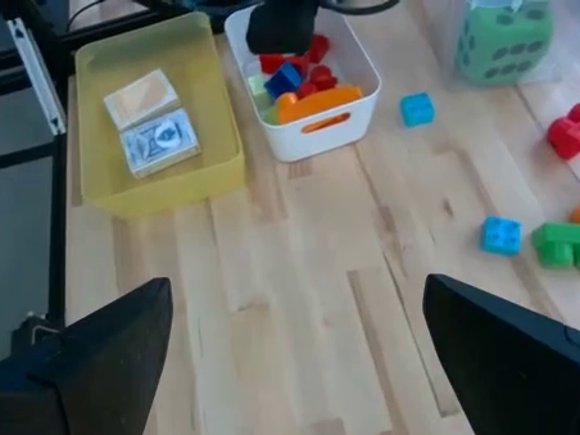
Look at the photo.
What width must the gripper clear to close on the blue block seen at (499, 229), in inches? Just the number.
1.4
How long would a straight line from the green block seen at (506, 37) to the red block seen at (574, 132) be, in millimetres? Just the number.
125
